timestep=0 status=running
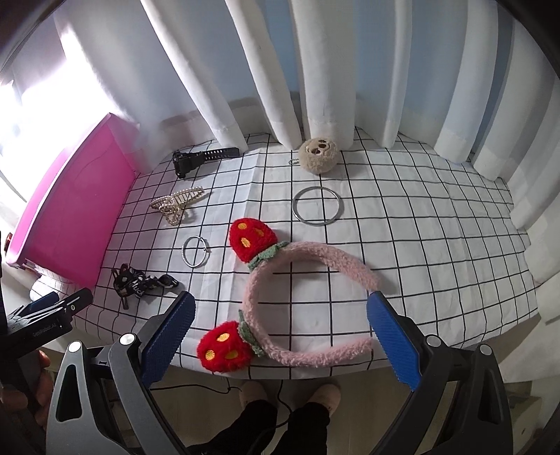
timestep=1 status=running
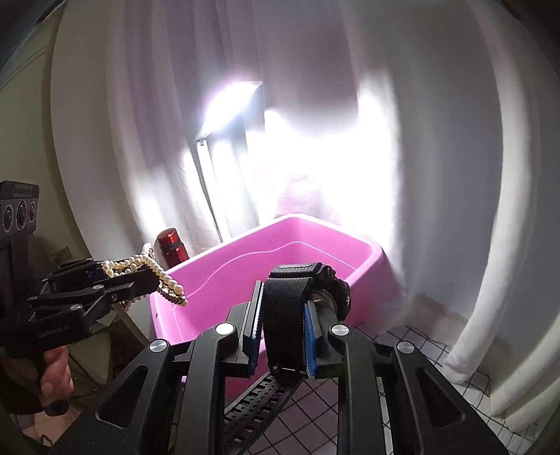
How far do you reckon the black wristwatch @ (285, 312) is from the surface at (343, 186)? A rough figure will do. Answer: 15 inches
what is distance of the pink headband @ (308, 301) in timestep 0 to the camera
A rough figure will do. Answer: 10 inches
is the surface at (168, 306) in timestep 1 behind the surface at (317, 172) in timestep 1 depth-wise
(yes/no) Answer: no
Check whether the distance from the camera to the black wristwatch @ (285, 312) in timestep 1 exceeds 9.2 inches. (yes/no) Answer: no
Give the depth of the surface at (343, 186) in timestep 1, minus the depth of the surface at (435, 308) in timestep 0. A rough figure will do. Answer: 8 inches
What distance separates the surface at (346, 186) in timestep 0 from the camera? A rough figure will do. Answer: 13 inches
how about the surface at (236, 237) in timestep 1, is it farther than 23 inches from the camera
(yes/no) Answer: no
